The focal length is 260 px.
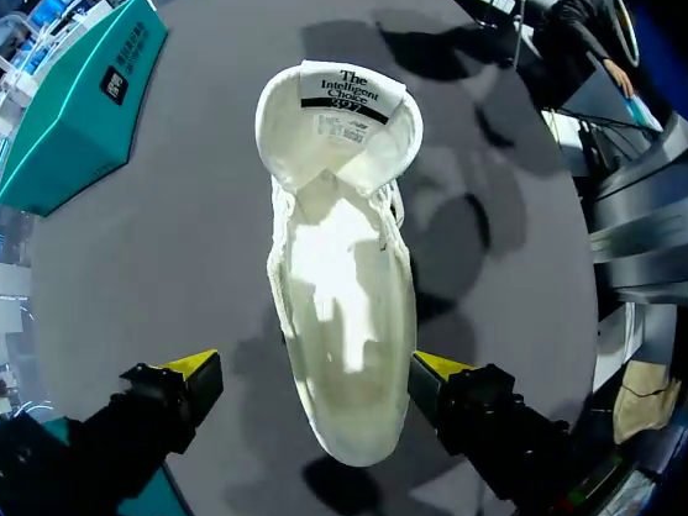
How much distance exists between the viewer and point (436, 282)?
23.4 cm

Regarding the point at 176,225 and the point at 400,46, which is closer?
the point at 176,225

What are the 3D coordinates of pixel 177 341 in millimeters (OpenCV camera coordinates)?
(-175, 88, 225)

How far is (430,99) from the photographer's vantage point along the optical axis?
0.863 ft

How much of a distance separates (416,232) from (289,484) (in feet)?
0.998

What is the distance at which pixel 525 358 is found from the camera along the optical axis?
0.222 m

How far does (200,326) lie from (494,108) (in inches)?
17.32

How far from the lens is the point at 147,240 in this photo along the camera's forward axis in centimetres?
23.9

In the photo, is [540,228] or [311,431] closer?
[311,431]

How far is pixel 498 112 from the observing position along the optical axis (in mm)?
263

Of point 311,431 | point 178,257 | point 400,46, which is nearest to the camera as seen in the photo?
point 311,431

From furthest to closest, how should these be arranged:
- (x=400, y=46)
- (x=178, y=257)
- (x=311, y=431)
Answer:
(x=400, y=46), (x=178, y=257), (x=311, y=431)

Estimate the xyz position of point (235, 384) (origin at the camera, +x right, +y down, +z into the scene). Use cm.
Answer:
(-10.6, 12.5, 22.0)

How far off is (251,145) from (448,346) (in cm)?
29.0

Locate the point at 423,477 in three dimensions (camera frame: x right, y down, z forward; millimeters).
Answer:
(93, 242, 204)

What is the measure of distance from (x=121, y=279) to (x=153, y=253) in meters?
0.065

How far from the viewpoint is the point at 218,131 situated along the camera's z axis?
0.842 feet

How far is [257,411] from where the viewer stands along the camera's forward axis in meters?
0.217

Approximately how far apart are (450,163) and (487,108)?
122 millimetres

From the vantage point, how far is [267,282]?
234 mm

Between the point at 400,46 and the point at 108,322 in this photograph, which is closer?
the point at 108,322

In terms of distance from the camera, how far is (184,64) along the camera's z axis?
277mm

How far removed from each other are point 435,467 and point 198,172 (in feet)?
1.392
